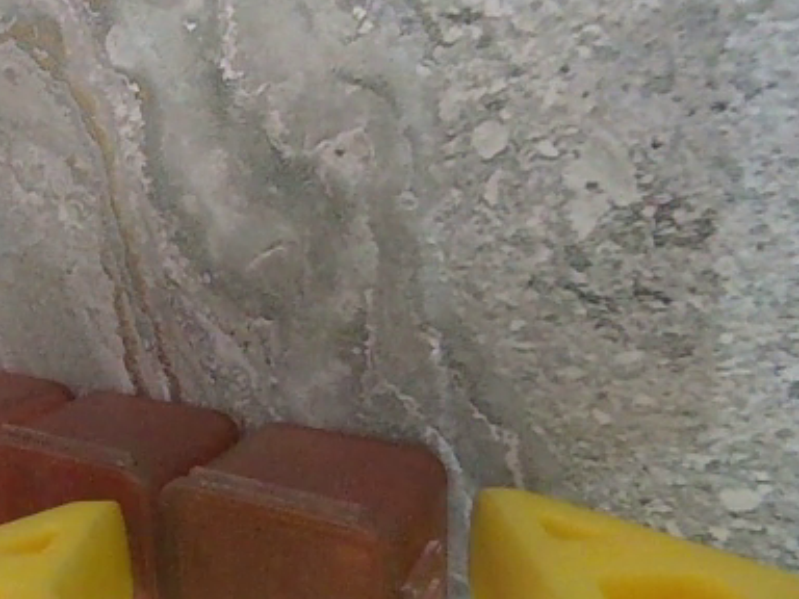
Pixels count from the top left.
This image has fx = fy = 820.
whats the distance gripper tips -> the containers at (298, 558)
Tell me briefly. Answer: 1.0 cm.
